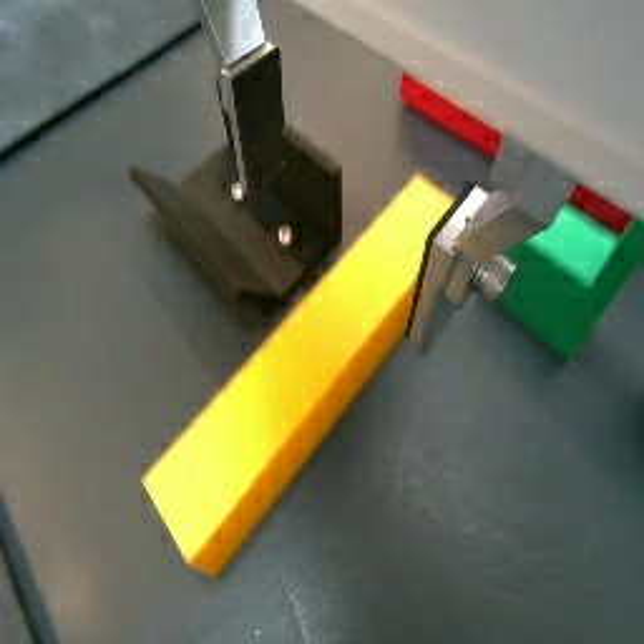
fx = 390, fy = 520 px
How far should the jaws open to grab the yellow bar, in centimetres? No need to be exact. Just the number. 5
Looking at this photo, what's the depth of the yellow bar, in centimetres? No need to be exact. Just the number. 17
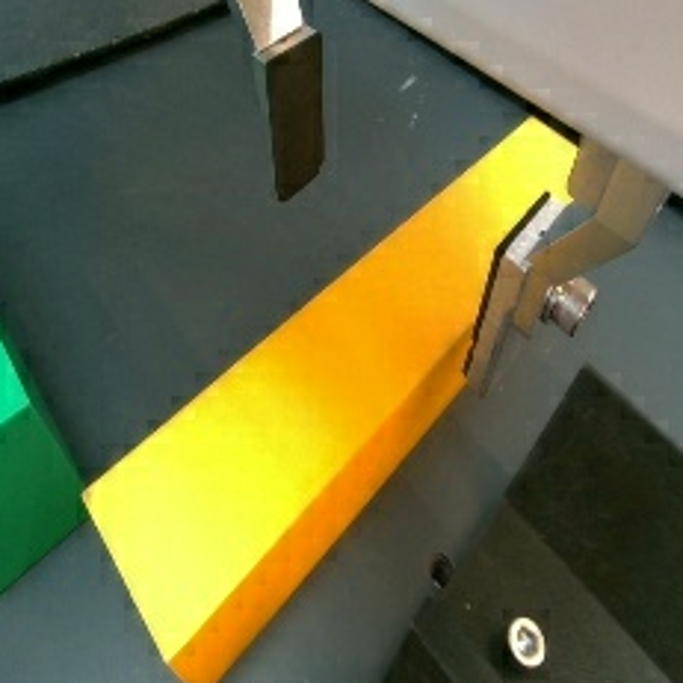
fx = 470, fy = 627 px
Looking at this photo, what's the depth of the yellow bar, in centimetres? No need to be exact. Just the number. 10
